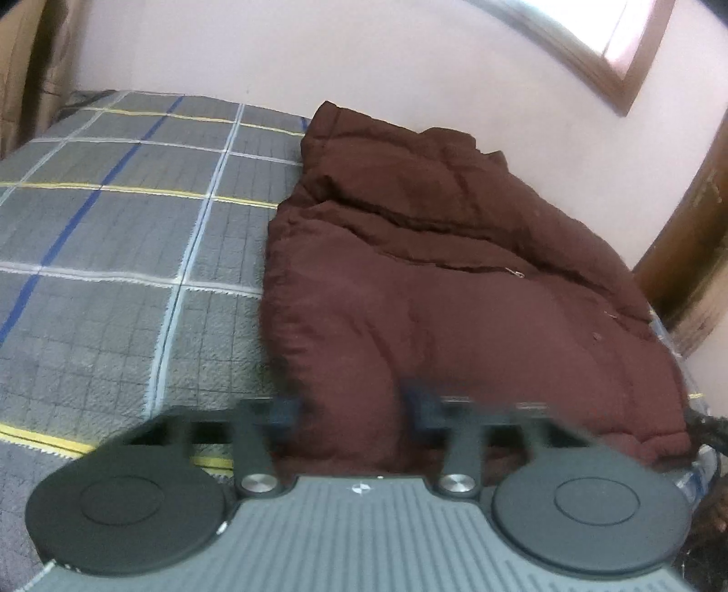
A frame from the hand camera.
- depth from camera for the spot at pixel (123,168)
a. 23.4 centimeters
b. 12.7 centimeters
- a
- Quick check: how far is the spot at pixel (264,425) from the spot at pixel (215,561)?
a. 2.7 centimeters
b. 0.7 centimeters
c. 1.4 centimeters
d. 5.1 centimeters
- d
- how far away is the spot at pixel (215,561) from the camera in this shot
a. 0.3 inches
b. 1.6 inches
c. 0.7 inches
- b
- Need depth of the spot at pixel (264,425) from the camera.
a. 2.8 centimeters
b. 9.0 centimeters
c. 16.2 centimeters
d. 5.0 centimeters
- b
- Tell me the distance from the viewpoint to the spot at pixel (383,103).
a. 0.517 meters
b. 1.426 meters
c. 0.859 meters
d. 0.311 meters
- a
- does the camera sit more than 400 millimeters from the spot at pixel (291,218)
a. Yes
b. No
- b
